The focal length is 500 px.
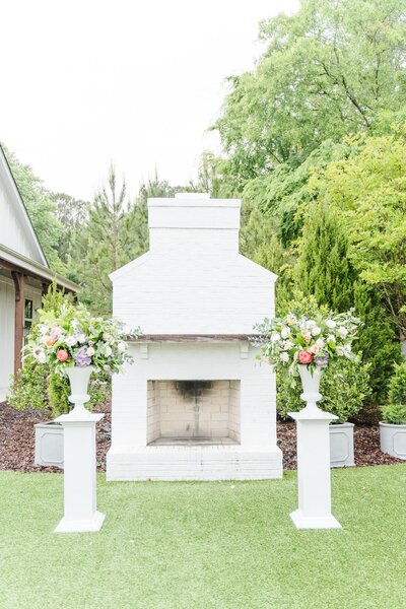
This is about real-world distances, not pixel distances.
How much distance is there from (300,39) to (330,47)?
95cm

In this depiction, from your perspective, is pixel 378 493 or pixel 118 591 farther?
pixel 378 493

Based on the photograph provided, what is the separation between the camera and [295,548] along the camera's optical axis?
392cm

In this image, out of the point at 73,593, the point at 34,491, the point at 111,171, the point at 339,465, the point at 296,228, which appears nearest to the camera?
the point at 73,593

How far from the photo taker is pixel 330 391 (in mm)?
7289

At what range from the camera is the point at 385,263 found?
9000mm

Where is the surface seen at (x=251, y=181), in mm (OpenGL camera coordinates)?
(1599, 4091, -16641)

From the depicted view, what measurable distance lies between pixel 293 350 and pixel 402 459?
3.41 meters

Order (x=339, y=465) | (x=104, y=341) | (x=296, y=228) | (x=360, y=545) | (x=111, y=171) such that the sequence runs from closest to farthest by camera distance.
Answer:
(x=360, y=545) < (x=104, y=341) < (x=339, y=465) < (x=111, y=171) < (x=296, y=228)

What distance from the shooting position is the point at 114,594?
3.20 metres

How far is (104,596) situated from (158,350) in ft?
11.3

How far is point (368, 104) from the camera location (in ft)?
51.0

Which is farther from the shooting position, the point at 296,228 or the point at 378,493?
the point at 296,228

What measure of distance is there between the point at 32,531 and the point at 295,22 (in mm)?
16650

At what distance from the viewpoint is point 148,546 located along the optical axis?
13.1 feet

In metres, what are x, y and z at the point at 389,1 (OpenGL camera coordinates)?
(5.76, 9.36, -15.50)

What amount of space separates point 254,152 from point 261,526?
585 inches

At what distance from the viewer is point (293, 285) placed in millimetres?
10508

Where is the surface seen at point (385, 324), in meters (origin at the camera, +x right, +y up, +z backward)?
(3.24, -0.35, -8.93)

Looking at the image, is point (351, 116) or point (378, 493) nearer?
point (378, 493)

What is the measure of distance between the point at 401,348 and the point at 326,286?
2.21m

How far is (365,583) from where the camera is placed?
10.9 ft

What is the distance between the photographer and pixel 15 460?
6945 millimetres
